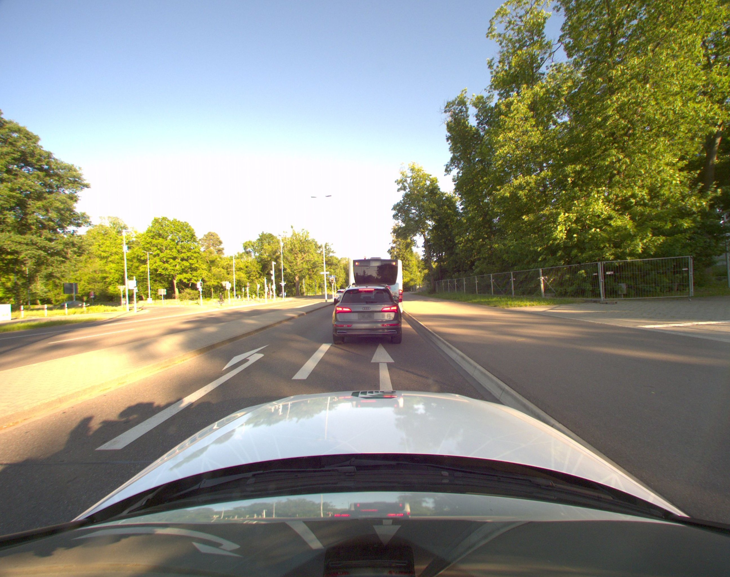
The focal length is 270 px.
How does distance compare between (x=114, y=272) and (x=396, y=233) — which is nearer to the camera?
(x=396, y=233)

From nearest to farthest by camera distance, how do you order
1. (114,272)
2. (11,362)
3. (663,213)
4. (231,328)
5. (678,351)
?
(678,351) → (11,362) → (231,328) → (663,213) → (114,272)

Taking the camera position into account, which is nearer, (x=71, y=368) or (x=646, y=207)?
(x=71, y=368)

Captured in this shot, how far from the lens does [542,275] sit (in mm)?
16436

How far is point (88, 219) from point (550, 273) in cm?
4518

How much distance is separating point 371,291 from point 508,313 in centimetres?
743

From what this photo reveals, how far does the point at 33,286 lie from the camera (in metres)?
34.8

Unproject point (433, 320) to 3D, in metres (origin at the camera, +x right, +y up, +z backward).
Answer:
(2.48, -1.32, -10.77)

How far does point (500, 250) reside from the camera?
20950mm

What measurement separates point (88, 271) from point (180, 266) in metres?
19.8

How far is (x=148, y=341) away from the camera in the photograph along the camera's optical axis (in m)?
7.85

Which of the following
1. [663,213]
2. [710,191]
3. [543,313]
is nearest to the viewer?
[543,313]

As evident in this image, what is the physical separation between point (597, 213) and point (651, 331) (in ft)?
40.8

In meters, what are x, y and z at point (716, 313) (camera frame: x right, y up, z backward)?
(10.35, -0.79, -8.17)

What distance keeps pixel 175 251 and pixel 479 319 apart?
7771 centimetres

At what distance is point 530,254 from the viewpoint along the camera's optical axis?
1947 centimetres

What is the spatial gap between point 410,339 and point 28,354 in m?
10.1

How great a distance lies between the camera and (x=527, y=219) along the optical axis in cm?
1903

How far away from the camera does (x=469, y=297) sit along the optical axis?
21.5m

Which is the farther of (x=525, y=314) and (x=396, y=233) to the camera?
(x=396, y=233)

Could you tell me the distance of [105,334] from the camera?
10.6 metres

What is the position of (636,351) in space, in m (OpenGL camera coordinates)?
(4.74, -1.14, -4.87)

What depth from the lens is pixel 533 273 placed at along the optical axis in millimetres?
18489
